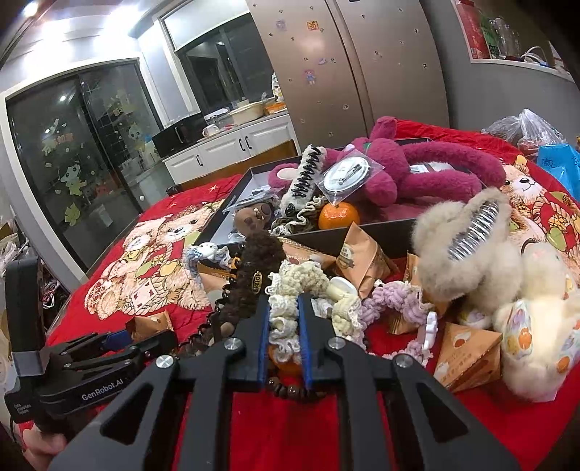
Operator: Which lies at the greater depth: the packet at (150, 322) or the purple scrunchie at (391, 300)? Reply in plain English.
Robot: Of the packet at (150, 322) and the purple scrunchie at (391, 300), the more remote from the camera is the packet.
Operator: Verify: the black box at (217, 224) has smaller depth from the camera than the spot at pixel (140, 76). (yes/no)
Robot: yes
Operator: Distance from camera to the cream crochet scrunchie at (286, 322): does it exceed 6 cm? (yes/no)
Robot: yes
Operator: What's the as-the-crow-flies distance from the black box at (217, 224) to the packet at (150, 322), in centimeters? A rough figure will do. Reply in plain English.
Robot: The straight-line distance between the black box at (217, 224) and the packet at (150, 322) is 15 cm.
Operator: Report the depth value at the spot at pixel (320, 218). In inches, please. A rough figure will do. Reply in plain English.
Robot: Relative to the camera, the spot at pixel (320, 218) sits at a depth of 8 in.
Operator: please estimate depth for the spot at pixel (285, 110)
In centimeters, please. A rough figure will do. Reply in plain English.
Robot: The estimated depth of the spot at pixel (285, 110) from the camera is 143 cm.
